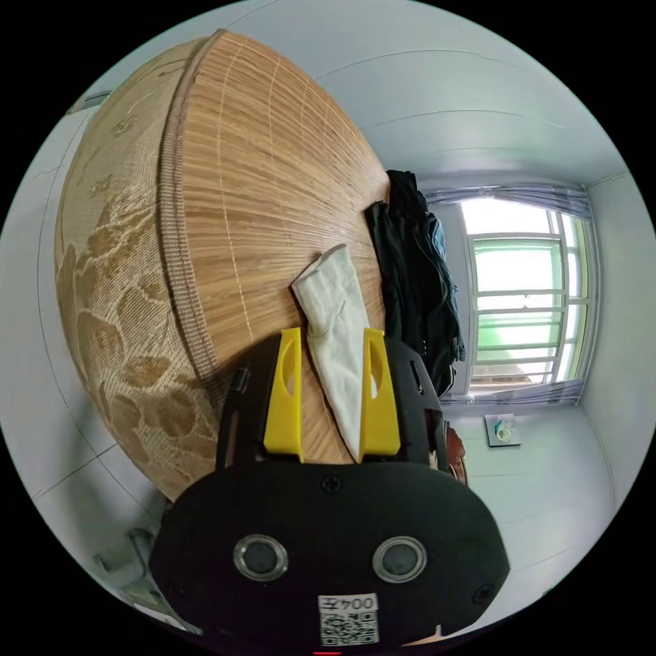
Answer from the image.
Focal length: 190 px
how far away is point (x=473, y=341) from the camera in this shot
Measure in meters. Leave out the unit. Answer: 2.485
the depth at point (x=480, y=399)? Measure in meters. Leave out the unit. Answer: 2.676
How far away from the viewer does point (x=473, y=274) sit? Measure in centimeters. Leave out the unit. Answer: 231.3
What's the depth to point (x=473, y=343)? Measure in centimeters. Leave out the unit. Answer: 249.5
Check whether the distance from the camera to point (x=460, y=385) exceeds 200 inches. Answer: no
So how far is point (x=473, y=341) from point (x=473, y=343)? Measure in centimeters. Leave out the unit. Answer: 3.4
